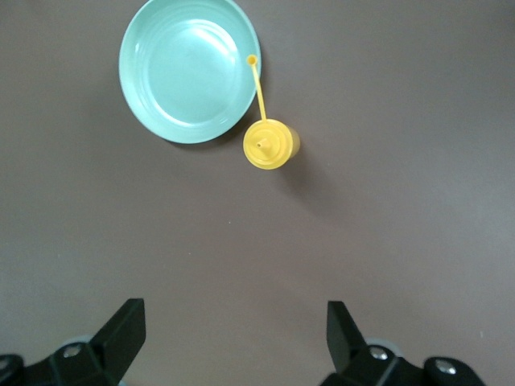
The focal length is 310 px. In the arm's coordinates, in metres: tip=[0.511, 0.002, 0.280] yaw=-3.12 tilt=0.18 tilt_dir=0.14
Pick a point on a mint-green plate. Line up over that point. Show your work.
Mint-green plate: at (188, 88)
Going straight down, the gripper lands at: (286, 208)
Error right in the picture ≈ -0.135 m
Error up in the picture ≈ 0.171 m
Picture right, in the arm's axes = (cos(yaw), sin(yaw)) = (cos(-3.12), sin(-3.12)) = (-1.000, -0.022)
Picture up, in the arm's axes = (-sin(yaw), cos(yaw)) = (0.022, -1.000)
Move = error right · picture right + error up · picture up = -0.135 · (-1.000, -0.022) + 0.171 · (0.022, -1.000) = (0.139, -0.168) m
Goal = tip + move = (0.511, 0.002) + (0.139, -0.168) = (0.650, -0.166) m
Length of the move = √(0.139² + (-0.168)²) = 0.218 m
Already lined up (within 0.02 m)? 0.218 ≥ 0.02, so no
